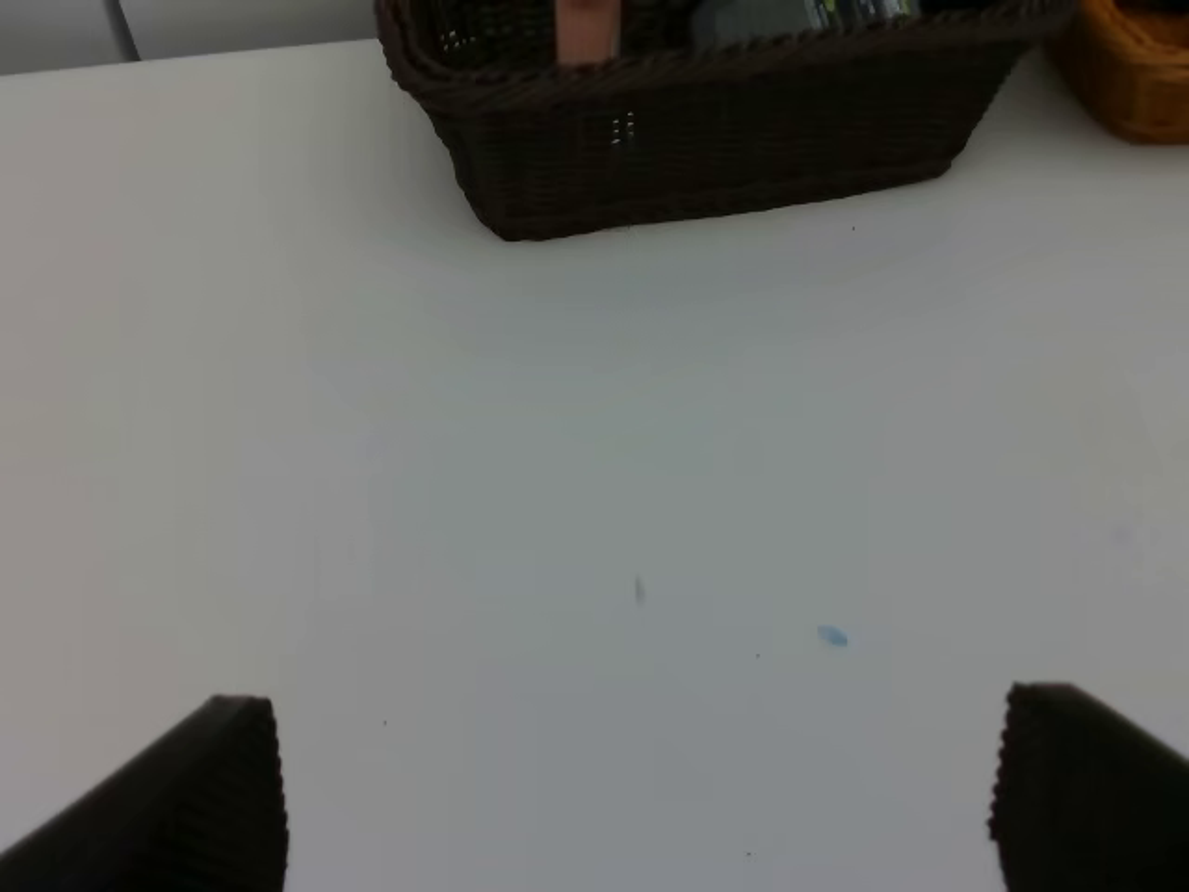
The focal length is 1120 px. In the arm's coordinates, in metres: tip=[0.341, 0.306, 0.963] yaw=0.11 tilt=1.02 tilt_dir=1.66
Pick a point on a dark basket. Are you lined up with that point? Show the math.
Dark basket: at (725, 140)
Where the gripper would land if lowered straight down: below the picture
Offset right in the picture: about 0.061 m
Offset up in the picture: about 0.350 m
Picture right, in the arm's axes = (cos(yaw), sin(yaw)) = (cos(0.11), sin(0.11)) = (0.994, 0.110)
Picture up, in the arm's axes = (-sin(yaw), cos(yaw)) = (-0.110, 0.994)
Move = offset right * picture right + offset up * picture up = 0.061 * (0.994, 0.110) + 0.350 * (-0.110, 0.994) = (0.022, 0.355) m
Goal = tip + move = (0.341, 0.306) + (0.022, 0.355) = (0.363, 0.661) m
Distance to move = sqrt(0.022^2 + 0.355^2) = 0.356 m
Lined up (within 0.02 m)? 0.356 >= 0.02, so no
